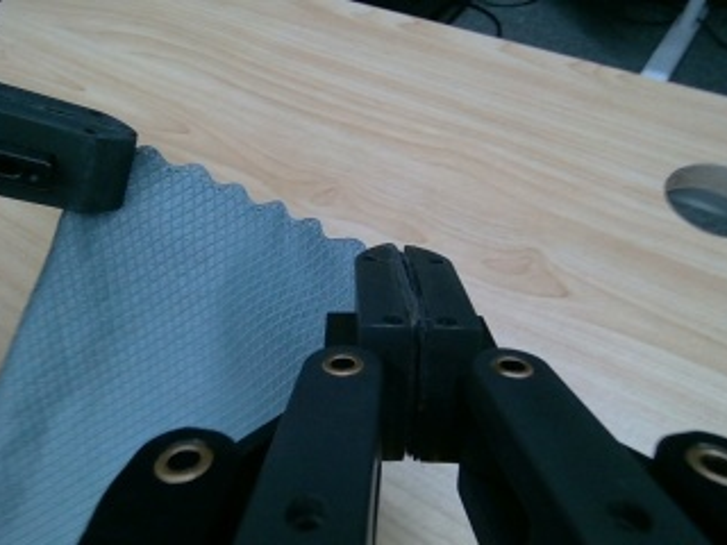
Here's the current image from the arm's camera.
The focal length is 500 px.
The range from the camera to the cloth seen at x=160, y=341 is 13.9 centimetres.
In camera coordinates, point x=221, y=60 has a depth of 34.0 centimetres.
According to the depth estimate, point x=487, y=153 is 26.8 centimetres from the camera.
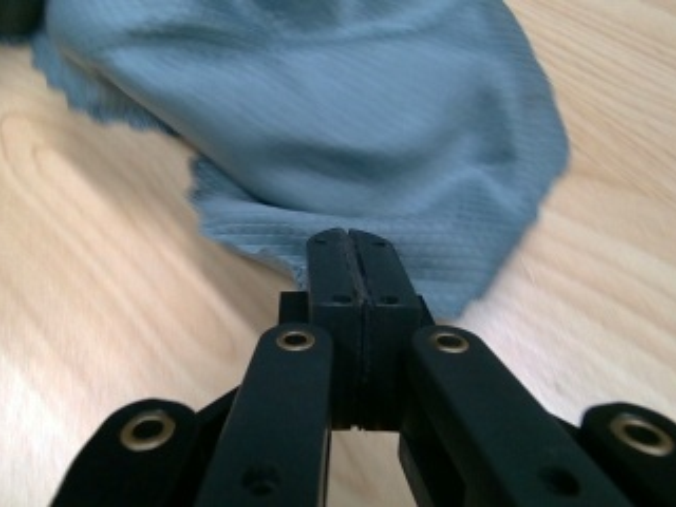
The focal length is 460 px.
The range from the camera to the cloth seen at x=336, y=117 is 15.4 centimetres.
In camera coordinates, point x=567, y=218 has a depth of 15.6 centimetres.
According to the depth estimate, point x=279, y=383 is 6.1 centimetres from the camera.
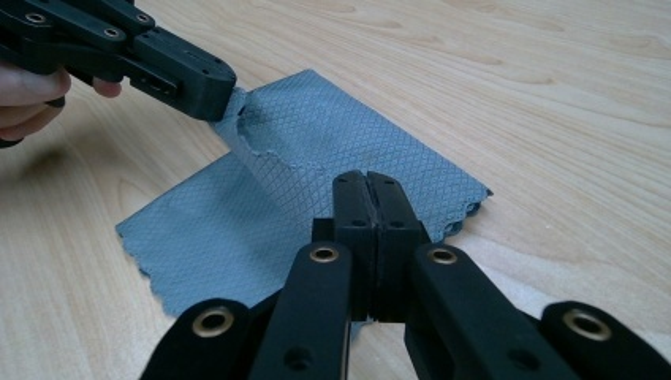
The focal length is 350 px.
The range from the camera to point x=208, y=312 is 5.7 centimetres.
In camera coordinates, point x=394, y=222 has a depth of 7.4 centimetres.
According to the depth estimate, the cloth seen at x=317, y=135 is 18.6 centimetres from the camera.
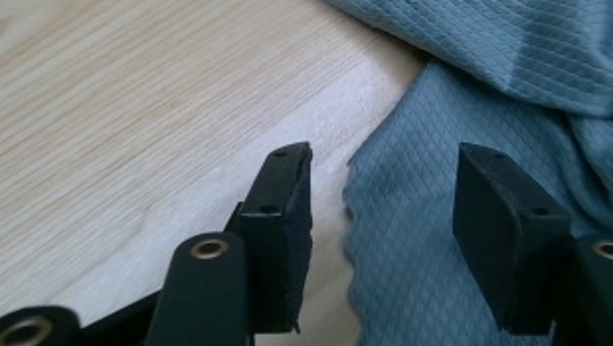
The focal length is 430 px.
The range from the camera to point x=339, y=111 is 13.4 centimetres.
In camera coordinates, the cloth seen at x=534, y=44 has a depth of 11.8 centimetres.
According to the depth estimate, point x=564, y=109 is 10.5 centimetres from the camera.
